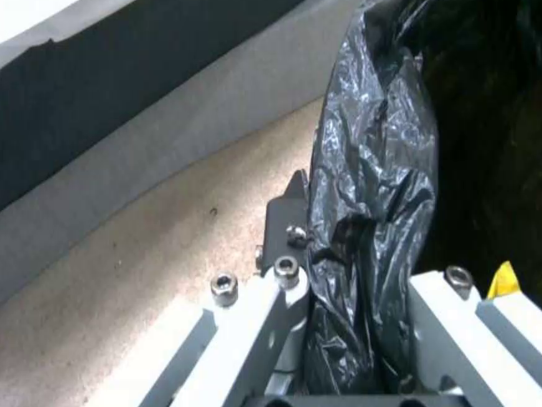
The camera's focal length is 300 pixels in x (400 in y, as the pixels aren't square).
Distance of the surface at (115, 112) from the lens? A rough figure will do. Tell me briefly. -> It's 46 centimeters away.
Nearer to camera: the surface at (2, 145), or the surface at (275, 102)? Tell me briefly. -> Looks like the surface at (2, 145).
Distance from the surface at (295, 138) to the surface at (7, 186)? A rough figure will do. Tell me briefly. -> approx 49 centimeters
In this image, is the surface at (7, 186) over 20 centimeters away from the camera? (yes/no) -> Yes.
